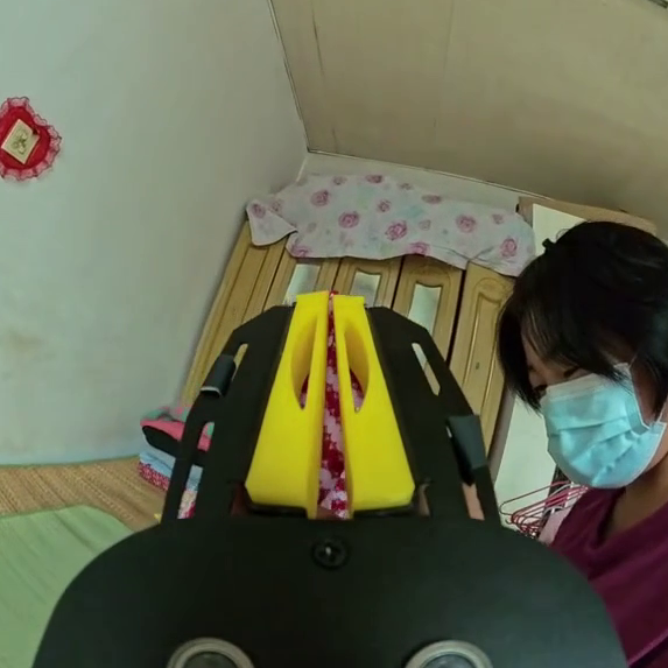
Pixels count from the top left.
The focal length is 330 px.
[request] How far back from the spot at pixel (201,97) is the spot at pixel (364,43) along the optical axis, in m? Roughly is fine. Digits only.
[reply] 0.3
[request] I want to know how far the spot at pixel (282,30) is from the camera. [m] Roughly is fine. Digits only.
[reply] 2.1
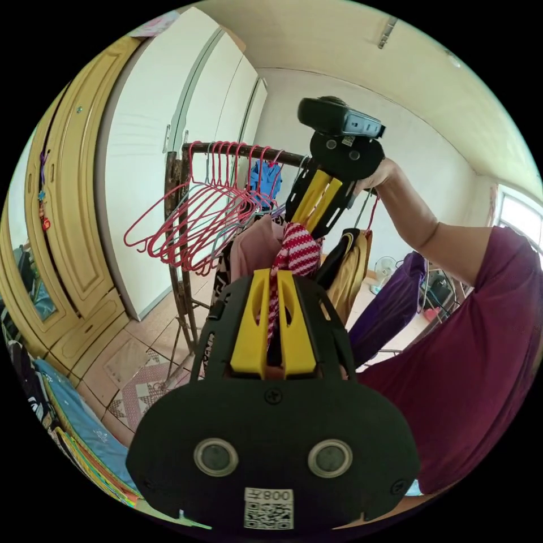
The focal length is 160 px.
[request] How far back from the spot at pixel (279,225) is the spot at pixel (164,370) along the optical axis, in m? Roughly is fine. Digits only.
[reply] 0.8
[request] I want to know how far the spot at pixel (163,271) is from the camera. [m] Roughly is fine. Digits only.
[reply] 1.9
